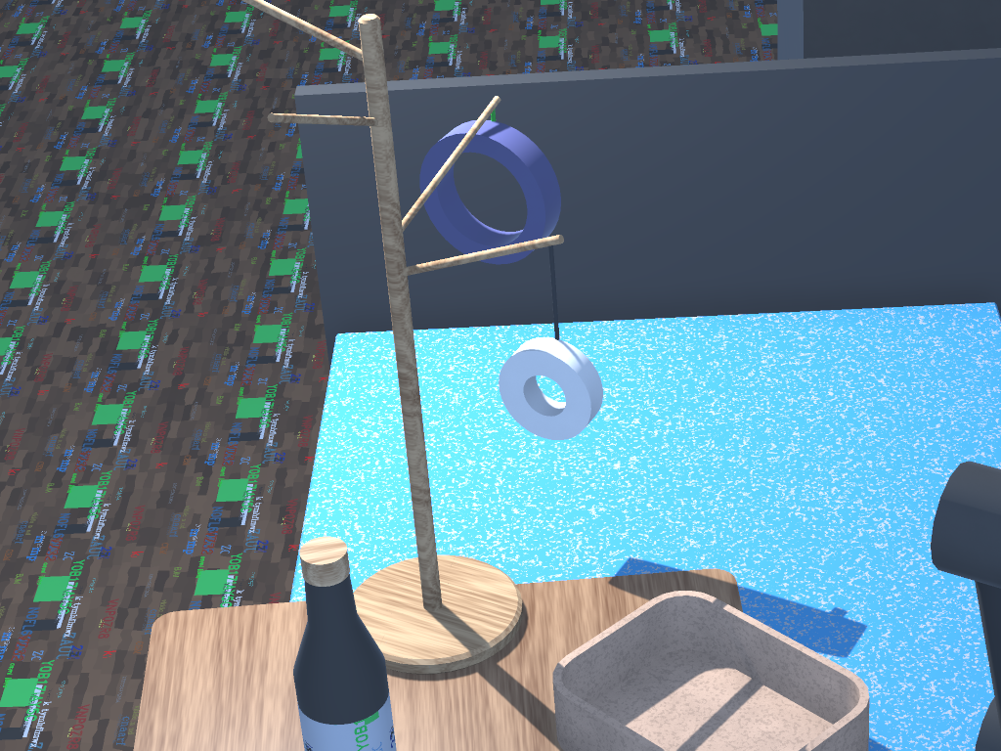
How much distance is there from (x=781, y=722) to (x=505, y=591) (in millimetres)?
248

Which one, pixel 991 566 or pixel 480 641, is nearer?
pixel 991 566

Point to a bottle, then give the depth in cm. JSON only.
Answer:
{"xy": [338, 661], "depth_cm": 146.2}

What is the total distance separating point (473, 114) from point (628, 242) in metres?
0.186

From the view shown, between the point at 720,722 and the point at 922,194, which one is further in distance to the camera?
the point at 922,194

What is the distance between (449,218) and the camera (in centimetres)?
171.4

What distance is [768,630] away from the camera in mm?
1630

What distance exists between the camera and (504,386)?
1573 mm

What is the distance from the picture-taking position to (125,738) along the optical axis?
3.121 m

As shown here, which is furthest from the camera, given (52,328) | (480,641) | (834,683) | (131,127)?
(131,127)

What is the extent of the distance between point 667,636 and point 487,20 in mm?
3595

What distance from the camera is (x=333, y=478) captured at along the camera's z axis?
1.929 metres

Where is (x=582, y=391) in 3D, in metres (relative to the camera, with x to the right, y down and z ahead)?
(0.055, 0.011, 1.543)

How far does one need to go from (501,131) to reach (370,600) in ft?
1.223

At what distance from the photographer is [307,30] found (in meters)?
1.523

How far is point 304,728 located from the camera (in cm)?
149.9

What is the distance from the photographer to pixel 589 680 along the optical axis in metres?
1.641

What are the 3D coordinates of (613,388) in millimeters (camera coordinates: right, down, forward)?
(99, 12, 2018)
